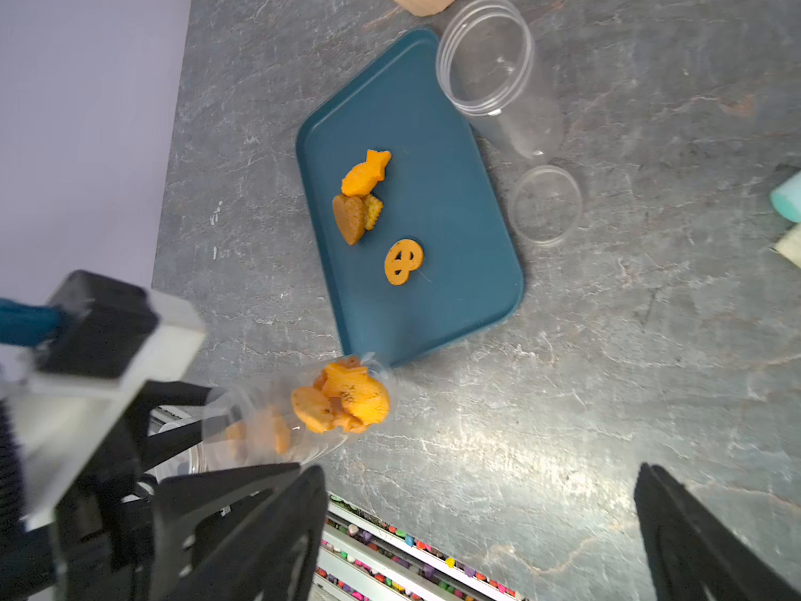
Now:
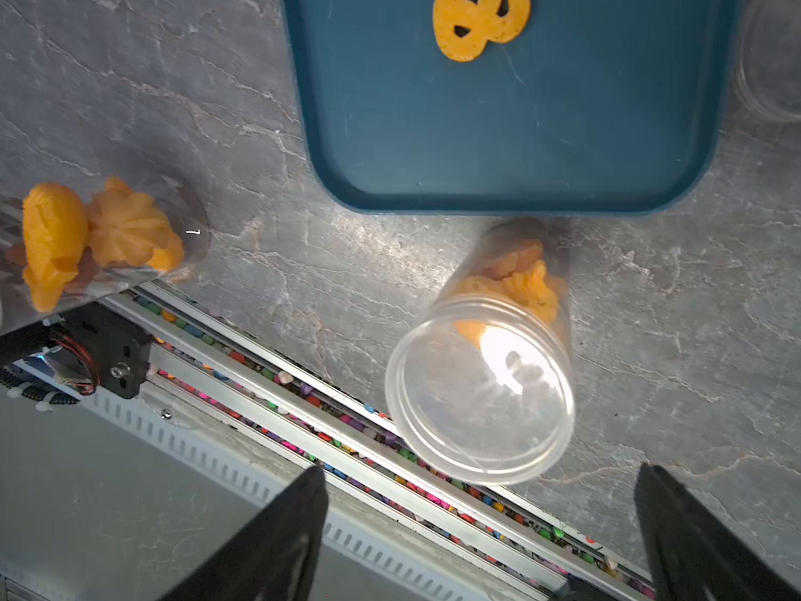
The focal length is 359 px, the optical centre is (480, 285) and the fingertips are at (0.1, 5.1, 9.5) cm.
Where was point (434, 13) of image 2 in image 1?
[385, 270]
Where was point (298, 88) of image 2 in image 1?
[337, 325]
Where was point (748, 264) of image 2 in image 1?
[588, 324]
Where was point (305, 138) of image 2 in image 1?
[342, 349]
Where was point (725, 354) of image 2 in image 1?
[614, 394]
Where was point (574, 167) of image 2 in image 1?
[468, 310]
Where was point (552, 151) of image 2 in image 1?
[454, 306]
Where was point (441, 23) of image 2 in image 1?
[389, 272]
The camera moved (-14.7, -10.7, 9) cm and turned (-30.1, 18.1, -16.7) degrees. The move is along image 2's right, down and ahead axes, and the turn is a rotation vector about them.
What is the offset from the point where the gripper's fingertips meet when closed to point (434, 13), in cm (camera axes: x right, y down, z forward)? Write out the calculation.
Match in image 1: (385, 270)
Lens distortion: small
With the camera's turn undone = (385, 270) rotated by (30.1, -18.1, 16.7) degrees = (253, -29)
Parallax in x = 253 - 434 = -181 px
Pixels from centre = 253 - 480 = -227 px
Depth = (focal length * move right - pixels from centre * move ahead) / parallax = (359 * (-14.7) - (-227) * 9) / (-181) = (-5277.3 - (-2043)) / (-181) = -3234.3 / (-181) = 17.9 cm
Right of the camera: about -2.3 cm
Down from the camera: about -12.7 cm
From the fingertips = (right, down, depth) - fingertips = (-2.3, -12.7, 17.9) - (0.1, 5.1, 9.5) = (-2.4, -17.8, 8.4) cm
Between the fingers? no
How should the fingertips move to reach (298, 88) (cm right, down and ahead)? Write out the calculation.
Match in image 1: (337, 325)
Lens distortion: small
With the camera's turn undone = (337, 325) rotated by (30.1, -18.1, 16.7) degrees = (172, 30)
Parallax in x = 172 - 298 = -126 px
Pixels from centre = 172 - 480 = -308 px
Depth = (focal length * move right - pixels from centre * move ahead) / parallax = (359 * (-14.7) - (-308) * 9) / (-126) = (-5277.3 - (-2772)) / (-126) = -2505.3 / (-126) = 19.9 cm
Right of the camera: about -10.1 cm
Down from the camera: about -10.2 cm
From the fingertips = (right, down, depth) - fingertips = (-10.1, -10.2, 19.9) - (0.1, 5.1, 9.5) = (-10.2, -15.3, 10.4) cm
Between the fingers? no
